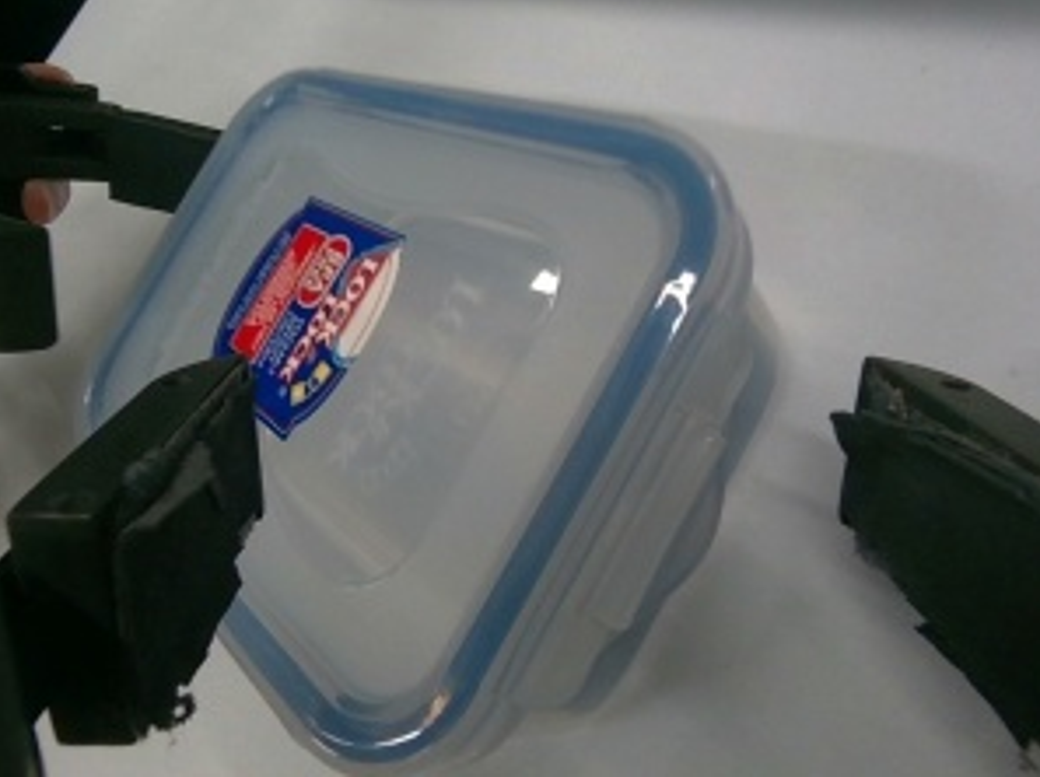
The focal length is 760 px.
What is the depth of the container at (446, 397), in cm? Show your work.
True size ≈ 9.1 cm
Opposite edges: (276, 710), (577, 109)
Apparent size = √((577 - 276)² + (710 - 109)²) = 672 px
Depth = focal length · true size / apparent size = 760 · 9.1 / 672 = 10.3 cm
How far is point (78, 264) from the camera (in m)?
0.305
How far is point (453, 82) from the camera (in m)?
0.211
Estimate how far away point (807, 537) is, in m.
0.119
